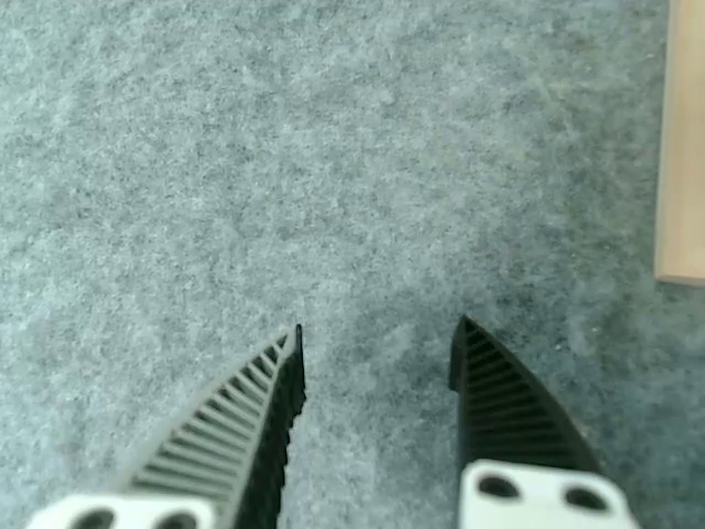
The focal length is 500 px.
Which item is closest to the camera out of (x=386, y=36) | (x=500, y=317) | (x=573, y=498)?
(x=573, y=498)

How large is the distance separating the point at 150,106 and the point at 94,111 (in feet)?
0.071

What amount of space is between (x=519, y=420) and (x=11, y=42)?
0.711 feet

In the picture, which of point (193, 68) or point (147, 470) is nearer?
point (147, 470)

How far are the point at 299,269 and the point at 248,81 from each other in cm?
6.6

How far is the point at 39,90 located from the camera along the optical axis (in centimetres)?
17.9

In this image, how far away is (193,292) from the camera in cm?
15.3

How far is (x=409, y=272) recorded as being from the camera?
0.139 meters

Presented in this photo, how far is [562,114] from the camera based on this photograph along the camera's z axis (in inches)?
5.42

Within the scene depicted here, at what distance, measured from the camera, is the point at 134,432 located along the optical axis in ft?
0.486

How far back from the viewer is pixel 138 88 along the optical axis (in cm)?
17.0

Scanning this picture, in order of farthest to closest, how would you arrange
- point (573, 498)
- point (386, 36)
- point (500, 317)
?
1. point (386, 36)
2. point (500, 317)
3. point (573, 498)

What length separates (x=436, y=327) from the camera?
0.134 m

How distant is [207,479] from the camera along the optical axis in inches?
3.14

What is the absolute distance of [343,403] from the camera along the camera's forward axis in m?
0.135

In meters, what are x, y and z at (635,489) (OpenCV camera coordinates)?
(0.066, 0.052, 0.117)

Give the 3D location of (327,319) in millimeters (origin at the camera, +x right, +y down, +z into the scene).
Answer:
(-8, 14, 141)

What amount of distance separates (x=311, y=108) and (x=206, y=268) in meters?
0.059

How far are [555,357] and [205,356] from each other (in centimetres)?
9.8

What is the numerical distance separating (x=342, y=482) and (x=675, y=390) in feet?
0.280

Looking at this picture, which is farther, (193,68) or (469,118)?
(193,68)

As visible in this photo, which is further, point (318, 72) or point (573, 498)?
point (318, 72)

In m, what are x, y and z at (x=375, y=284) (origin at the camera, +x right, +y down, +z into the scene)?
(0.006, 0.004, 0.140)
